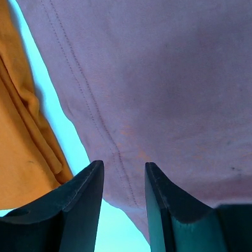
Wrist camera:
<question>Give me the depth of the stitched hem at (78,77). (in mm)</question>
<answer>182 mm.</answer>
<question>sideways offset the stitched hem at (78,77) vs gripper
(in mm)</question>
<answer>Left 35 mm.</answer>
